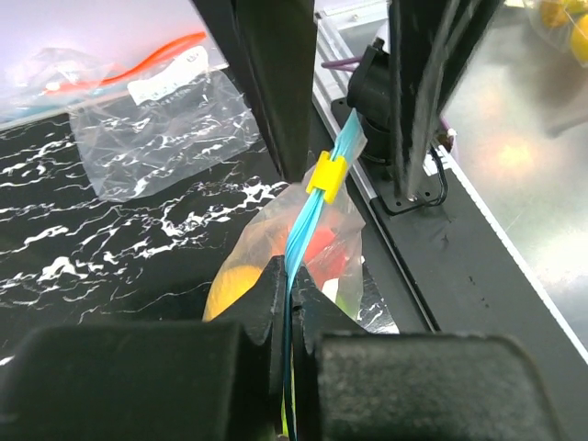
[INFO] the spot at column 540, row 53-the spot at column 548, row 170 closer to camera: the spot at column 548, row 170
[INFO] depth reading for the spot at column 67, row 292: 41.1 centimeters
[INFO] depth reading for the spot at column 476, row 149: 48.3 centimeters
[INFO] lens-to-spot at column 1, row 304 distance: 40.7 centimeters
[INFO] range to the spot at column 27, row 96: 53.3 centimeters
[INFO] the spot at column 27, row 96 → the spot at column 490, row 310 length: 69.2 centimeters
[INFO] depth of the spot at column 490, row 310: 38.3 centimeters
